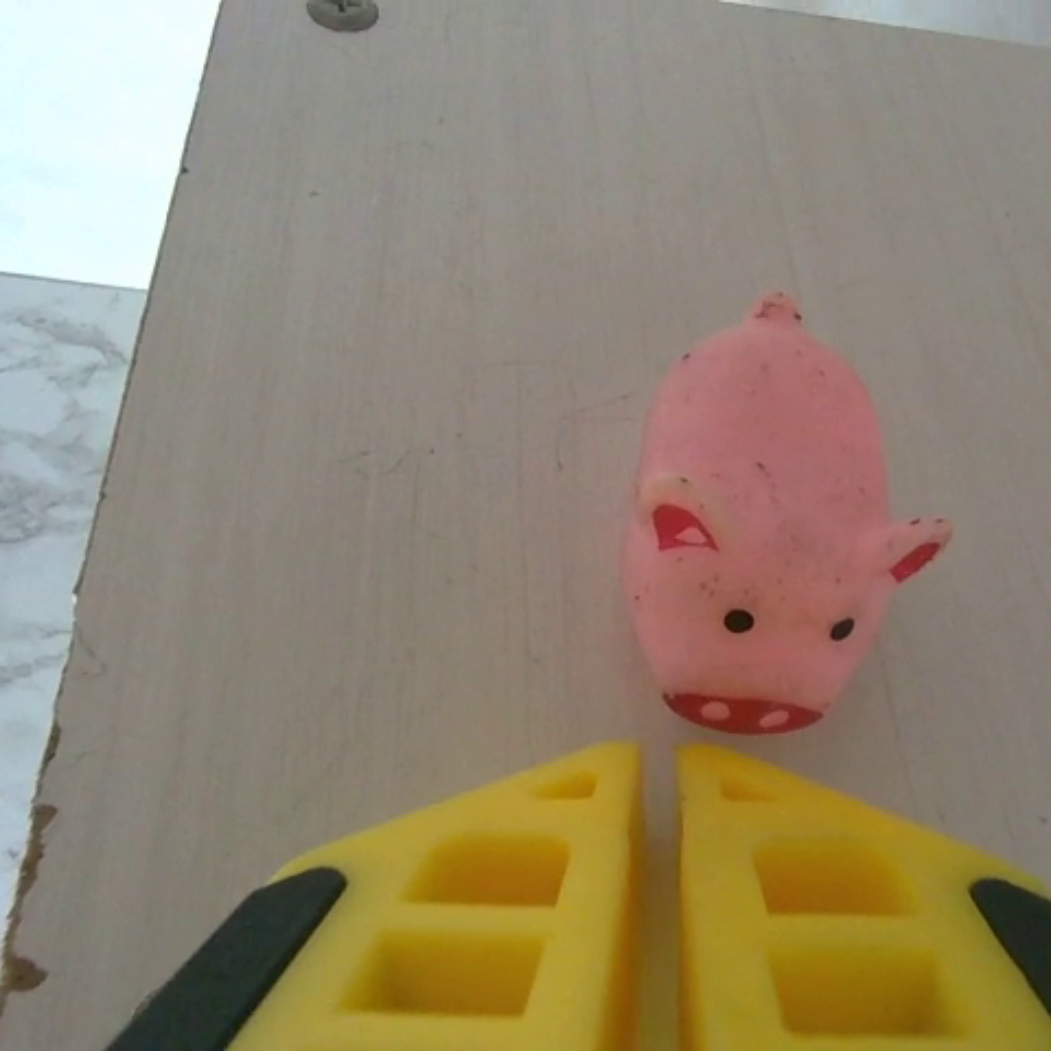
Q1. How wide does the hand have to open to take the small pink plastic pig toy at pixel (771, 557)? Use a full sentence.
A1. For the small pink plastic pig toy at pixel (771, 557), the width is 3.2 centimeters.

Q2. Give me the depth of the small pink plastic pig toy at pixel (771, 557). Use a full sentence.
A2. The small pink plastic pig toy at pixel (771, 557) appears at a camera distance of 8.5 centimeters.

